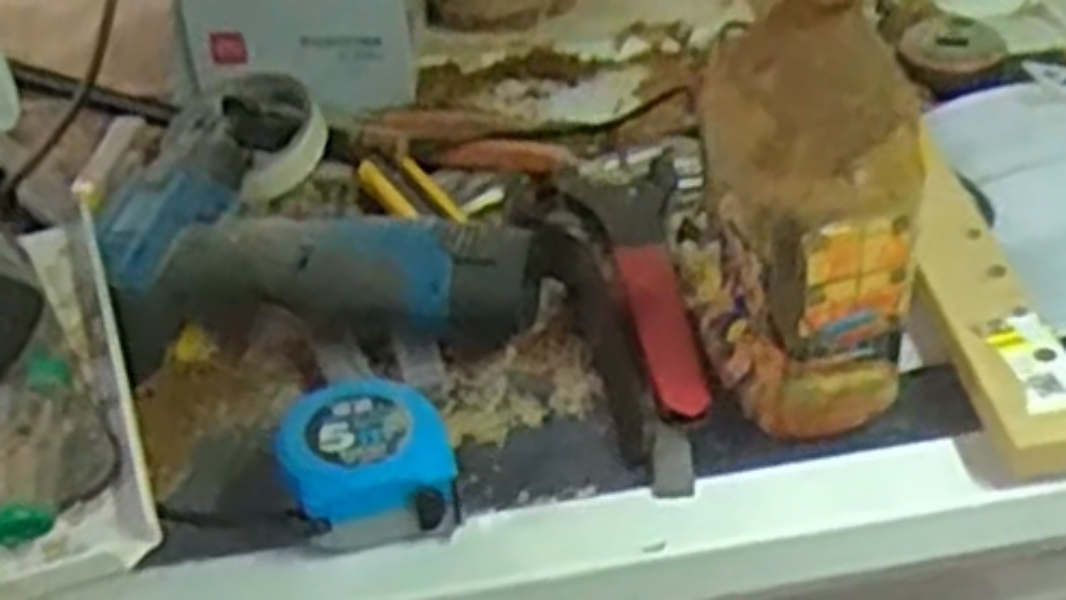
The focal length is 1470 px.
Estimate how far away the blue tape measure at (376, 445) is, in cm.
58.5
